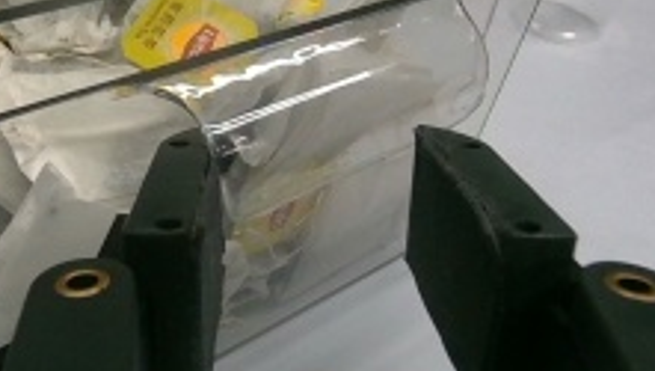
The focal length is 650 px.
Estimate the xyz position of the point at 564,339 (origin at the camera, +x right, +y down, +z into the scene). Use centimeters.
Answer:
(2.6, 1.7, 7.6)

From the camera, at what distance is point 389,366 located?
7.37 inches

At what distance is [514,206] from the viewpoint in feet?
0.27

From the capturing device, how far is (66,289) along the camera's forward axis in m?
0.07

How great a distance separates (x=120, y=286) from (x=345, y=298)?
0.456 ft

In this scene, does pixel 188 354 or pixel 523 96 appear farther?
pixel 523 96

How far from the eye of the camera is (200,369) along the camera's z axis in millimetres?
78

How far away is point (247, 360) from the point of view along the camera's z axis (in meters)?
0.18

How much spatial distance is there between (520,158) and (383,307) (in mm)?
99

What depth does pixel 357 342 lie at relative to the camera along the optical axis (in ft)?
0.63

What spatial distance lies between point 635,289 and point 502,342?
0.02 m

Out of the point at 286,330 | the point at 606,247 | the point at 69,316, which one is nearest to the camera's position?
the point at 69,316

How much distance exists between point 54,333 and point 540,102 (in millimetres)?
270

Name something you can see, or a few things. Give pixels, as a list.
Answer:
- box (72, 40)

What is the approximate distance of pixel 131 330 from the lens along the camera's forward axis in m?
0.06

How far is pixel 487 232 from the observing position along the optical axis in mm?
78

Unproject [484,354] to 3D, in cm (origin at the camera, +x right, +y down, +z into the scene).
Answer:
(1.8, 2.0, 8.1)

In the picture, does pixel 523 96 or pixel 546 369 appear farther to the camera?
pixel 523 96
